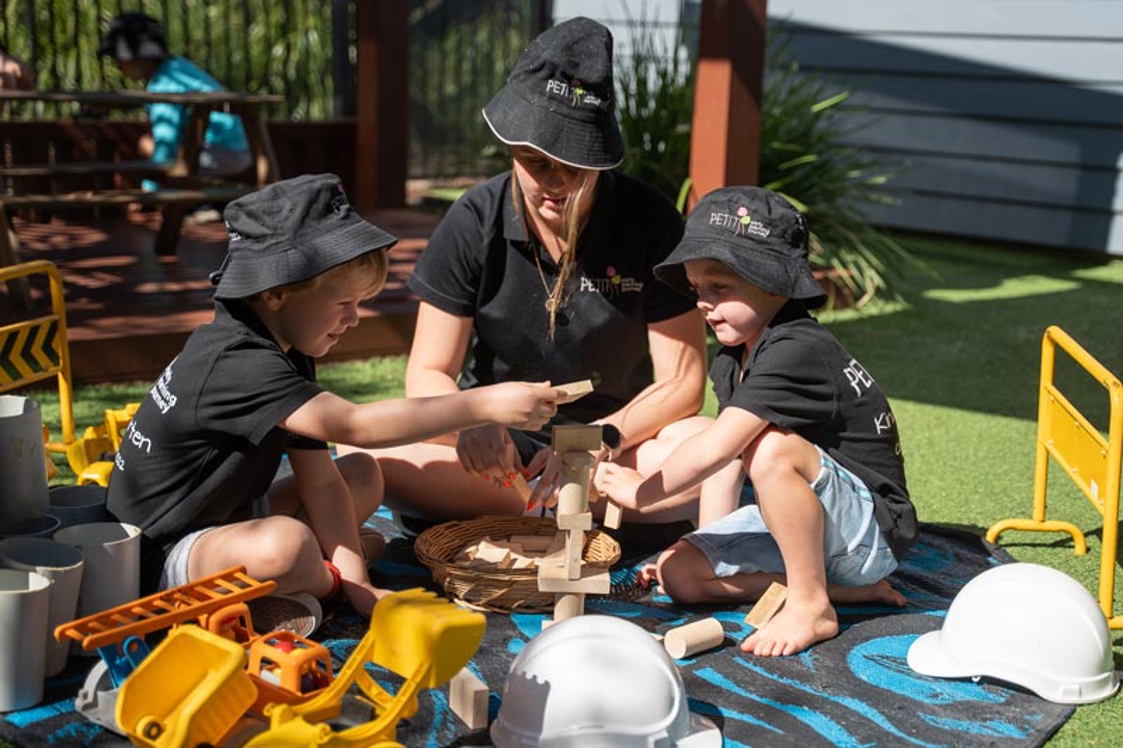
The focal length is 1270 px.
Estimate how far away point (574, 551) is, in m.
2.752
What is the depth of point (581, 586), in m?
2.775
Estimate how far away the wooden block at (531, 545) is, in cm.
333.4
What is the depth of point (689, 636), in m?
2.854
